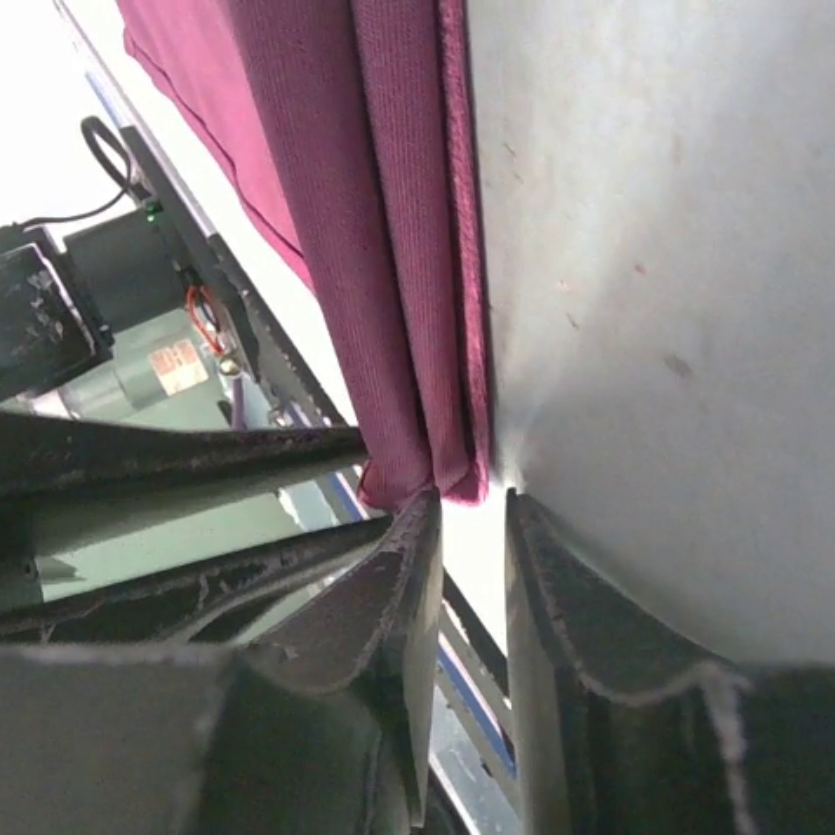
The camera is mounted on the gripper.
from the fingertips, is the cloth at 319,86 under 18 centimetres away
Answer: yep
